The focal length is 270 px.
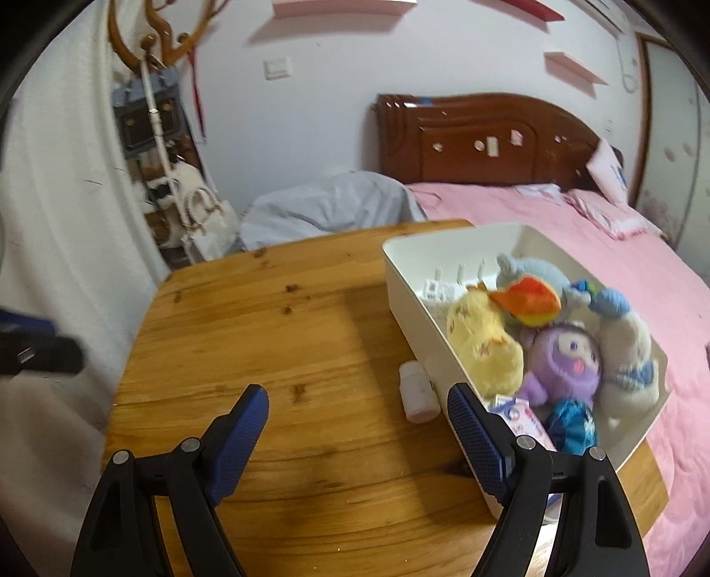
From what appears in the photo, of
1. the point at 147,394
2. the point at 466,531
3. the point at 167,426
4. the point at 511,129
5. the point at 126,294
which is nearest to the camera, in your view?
the point at 466,531

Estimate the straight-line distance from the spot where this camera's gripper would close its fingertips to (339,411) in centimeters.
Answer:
13.8

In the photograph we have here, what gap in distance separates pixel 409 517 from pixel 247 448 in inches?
6.44

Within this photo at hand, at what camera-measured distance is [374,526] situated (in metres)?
0.170

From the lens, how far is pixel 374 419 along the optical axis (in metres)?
0.244

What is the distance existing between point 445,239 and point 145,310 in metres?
0.585

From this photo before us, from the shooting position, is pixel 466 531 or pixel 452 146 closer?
pixel 466 531

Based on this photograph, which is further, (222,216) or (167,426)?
(222,216)

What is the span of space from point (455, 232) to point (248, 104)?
951 mm

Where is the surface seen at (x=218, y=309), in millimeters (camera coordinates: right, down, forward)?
(-215, -7, 378)

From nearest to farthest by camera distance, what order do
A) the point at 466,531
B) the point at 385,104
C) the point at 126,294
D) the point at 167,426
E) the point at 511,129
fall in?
the point at 466,531 → the point at 167,426 → the point at 126,294 → the point at 385,104 → the point at 511,129

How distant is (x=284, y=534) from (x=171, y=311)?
383mm

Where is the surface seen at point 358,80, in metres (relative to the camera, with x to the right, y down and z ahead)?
(-0.003, -0.878, 0.753)

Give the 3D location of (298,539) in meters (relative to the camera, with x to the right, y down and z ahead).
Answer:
(-0.049, 0.184, 0.162)

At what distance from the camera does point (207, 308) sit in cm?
38.0

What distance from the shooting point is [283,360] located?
0.992 feet

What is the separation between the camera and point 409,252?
32.2 centimetres

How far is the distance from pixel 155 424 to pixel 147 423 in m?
0.014

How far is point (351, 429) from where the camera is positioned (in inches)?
9.37

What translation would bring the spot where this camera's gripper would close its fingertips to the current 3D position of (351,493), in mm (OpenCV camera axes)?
(-7, 113, 63)

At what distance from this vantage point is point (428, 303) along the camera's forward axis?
1.015 feet

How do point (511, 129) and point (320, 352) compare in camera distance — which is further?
point (511, 129)

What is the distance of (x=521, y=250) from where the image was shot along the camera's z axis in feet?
1.176

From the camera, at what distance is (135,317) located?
1.435 ft

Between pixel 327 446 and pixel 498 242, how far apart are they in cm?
34.2

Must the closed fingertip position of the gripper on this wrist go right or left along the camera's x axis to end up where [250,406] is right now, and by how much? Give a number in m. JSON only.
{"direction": "left", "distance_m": 0.043}

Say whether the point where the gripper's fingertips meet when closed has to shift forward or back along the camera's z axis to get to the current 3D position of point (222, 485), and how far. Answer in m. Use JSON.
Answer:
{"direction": "back", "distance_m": 0.066}
